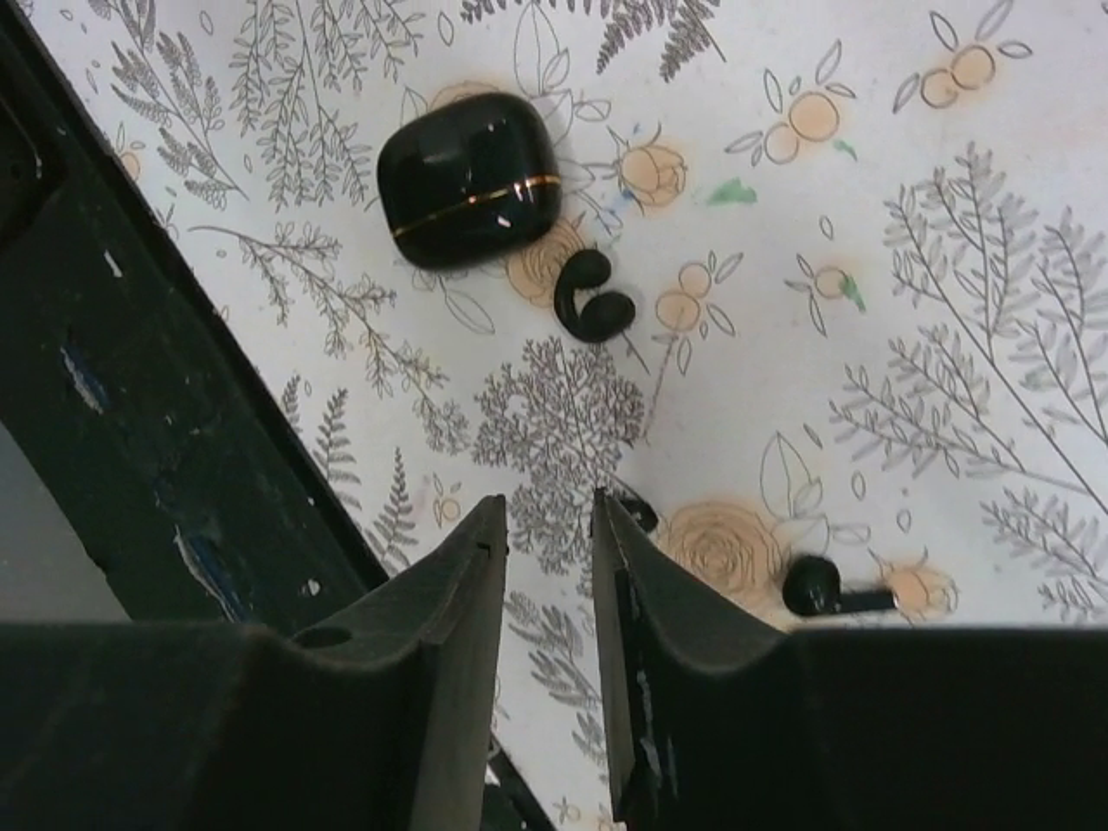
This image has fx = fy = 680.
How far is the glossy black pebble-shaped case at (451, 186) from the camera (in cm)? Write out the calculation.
Real size ≈ 5.1 cm
Edges: (385, 209), (552, 153)
Apparent size = √((552 − 385)² + (209 − 153)²) = 176 px
Depth = focal length × real size ÷ apparent size = 680 × 5.1 ÷ 176 = 19.7 cm
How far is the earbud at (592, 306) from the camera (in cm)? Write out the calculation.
Real size ≈ 2.6 cm
Edges: (566, 260), (610, 336)
Apparent size = √((610 − 566)² + (336 − 260)²) = 88 px
Depth = focal length × real size ÷ apparent size = 680 × 2.6 ÷ 88 = 20.1 cm
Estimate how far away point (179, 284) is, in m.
0.26
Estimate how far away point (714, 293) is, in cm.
19.3
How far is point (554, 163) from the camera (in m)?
0.19
